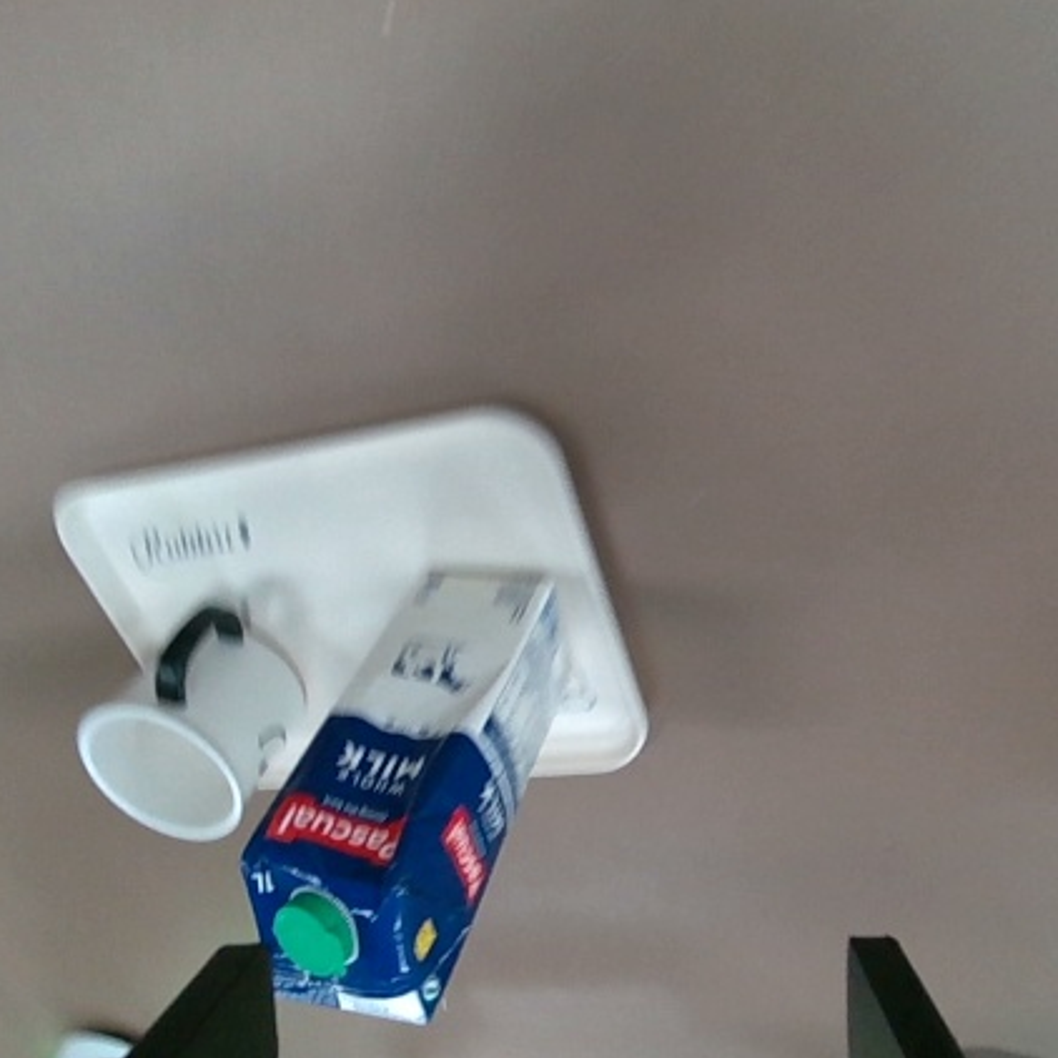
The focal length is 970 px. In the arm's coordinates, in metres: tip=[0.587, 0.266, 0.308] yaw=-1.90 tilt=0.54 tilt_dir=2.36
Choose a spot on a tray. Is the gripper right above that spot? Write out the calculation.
Tray: pixel (394, 507)
Where the gripper would land: (774, 344)
Error right in the picture ≈ -0.187 m
Error up in the picture ≈ -0.101 m
Picture right, in the arm's axes = (cos(yaw), sin(yaw)) = (cos(-1.90), sin(-1.90)) = (-0.323, -0.946)
Picture up, in the arm's axes = (-sin(yaw), cos(yaw)) = (0.946, -0.323)
Move = error right × picture right + error up × picture up = -0.187 × (-0.323, -0.946) + (-0.101) × (0.946, -0.323) = (-0.035, 0.210) m
New position = tip + move = (0.587, 0.266) + (-0.035, 0.210) = (0.552, 0.476) m
Length of the move = √((-0.035)² + 0.210²) = 0.213 m
Lined up (within 0.02 m)? 0.213 ≥ 0.02, so no
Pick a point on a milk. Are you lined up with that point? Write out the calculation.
Milk: pixel (419, 785)
Where the gripper would land: (774, 344)
Error right in the picture ≈ -0.115 m
Error up in the picture ≈ -0.143 m
Picture right, in the arm's axes = (cos(yaw), sin(yaw)) = (cos(-1.90), sin(-1.90)) = (-0.323, -0.946)
Picture up, in the arm's axes = (-sin(yaw), cos(yaw)) = (0.946, -0.323)
Move = error right × picture right + error up × picture up = -0.115 × (-0.323, -0.946) + (-0.143) × (0.946, -0.323) = (-0.098, 0.155) m
New position = tip + move = (0.587, 0.266) + (-0.098, 0.155) = (0.489, 0.421) m
Length of the move = √((-0.098)² + 0.155²) = 0.183 m
Lined up (within 0.02 m)? 0.183 ≥ 0.02, so no
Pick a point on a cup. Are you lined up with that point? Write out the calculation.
Cup: pixel (194, 735)
Where the gripper would land: (774, 344)
Error right in the picture ≈ -0.275 m
Error up in the picture ≈ -0.201 m
Picture right, in the arm's axes = (cos(yaw), sin(yaw)) = (cos(-1.90), sin(-1.90)) = (-0.323, -0.946)
Picture up, in the arm's axes = (-sin(yaw), cos(yaw)) = (0.946, -0.323)
Move = error right × picture right + error up × picture up = -0.275 × (-0.323, -0.946) + (-0.201) × (0.946, -0.323) = (-0.101, 0.325) m
New position = tip + move = (0.587, 0.266) + (-0.101, 0.325) = (0.486, 0.591) m
Length of the move = √((-0.101)² + 0.325²) = 0.340 m
Lined up (within 0.02 m)? 0.340 ≥ 0.02, so no
